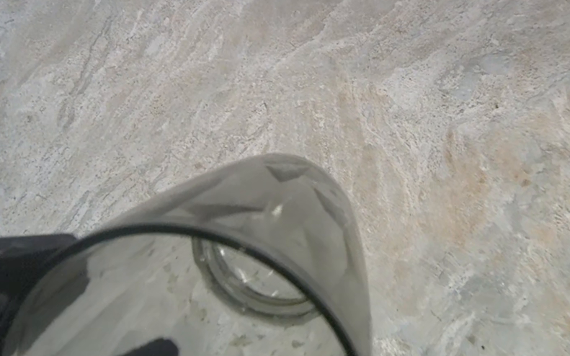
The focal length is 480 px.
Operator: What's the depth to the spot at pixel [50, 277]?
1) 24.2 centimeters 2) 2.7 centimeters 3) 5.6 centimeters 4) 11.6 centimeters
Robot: 4
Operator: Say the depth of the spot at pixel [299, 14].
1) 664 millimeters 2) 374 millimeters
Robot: 2
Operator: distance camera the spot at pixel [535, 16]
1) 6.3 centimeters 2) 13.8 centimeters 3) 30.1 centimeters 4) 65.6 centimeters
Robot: 3
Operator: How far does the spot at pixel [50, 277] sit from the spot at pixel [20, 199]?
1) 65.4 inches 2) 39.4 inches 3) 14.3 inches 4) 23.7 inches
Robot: 3
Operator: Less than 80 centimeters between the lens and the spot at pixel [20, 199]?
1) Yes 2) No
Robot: 1
